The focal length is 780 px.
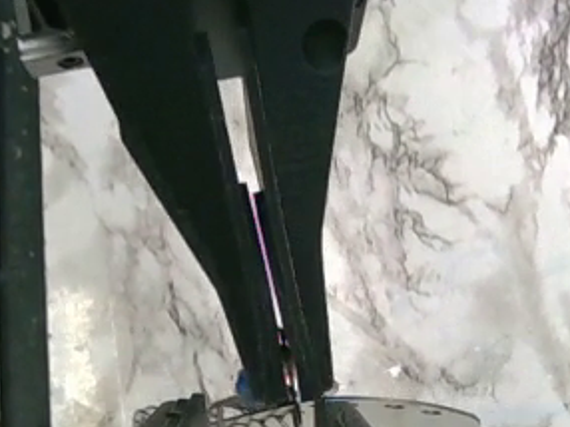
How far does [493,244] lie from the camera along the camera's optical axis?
421 millimetres

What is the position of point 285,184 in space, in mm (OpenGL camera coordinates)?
(0, 5, -144)

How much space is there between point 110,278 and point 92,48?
303 millimetres

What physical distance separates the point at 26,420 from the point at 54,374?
2.7 centimetres

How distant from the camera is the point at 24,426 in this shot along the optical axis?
383 millimetres

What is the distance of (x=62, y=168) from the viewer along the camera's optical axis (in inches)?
17.45

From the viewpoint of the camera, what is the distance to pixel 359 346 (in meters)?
0.397

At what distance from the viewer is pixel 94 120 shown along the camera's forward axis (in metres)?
0.457

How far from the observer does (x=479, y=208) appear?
43.0 cm

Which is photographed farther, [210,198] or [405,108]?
[405,108]

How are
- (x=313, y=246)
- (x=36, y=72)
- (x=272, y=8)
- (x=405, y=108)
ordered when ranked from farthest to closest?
(x=405, y=108) → (x=36, y=72) → (x=313, y=246) → (x=272, y=8)

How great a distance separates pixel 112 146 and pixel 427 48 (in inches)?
7.57

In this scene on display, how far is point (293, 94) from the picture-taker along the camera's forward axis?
136 mm

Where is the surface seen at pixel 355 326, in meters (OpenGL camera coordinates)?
(0.037, -0.059, -0.402)

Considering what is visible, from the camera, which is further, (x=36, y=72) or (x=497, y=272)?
(x=497, y=272)

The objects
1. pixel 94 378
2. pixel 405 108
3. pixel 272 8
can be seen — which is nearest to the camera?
pixel 272 8

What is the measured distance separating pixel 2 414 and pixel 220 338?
0.117 m

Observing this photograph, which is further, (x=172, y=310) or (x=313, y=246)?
(x=172, y=310)

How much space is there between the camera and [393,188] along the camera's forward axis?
436mm

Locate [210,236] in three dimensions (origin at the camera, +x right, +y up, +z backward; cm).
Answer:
(-1.4, -0.5, -14.8)

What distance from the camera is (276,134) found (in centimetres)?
13.9

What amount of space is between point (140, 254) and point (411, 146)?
0.532 feet

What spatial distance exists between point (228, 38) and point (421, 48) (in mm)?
358
